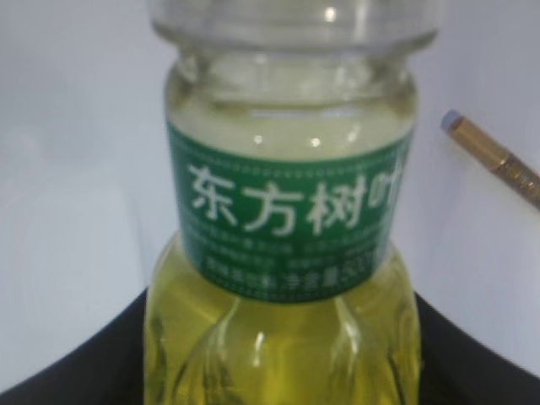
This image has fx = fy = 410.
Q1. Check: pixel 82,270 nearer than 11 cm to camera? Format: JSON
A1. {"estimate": false}

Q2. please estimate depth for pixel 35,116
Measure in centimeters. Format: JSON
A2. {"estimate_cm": 22.1}

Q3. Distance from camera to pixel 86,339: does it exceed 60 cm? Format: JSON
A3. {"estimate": false}

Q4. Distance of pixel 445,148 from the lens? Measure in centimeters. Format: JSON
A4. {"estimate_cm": 24.0}

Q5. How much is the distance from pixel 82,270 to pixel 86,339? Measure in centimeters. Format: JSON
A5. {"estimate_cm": 4.2}

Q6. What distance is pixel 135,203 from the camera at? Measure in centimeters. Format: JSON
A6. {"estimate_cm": 23.3}

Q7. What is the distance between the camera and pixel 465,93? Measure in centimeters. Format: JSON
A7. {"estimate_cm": 23.6}

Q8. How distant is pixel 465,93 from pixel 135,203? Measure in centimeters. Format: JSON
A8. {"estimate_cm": 19.5}

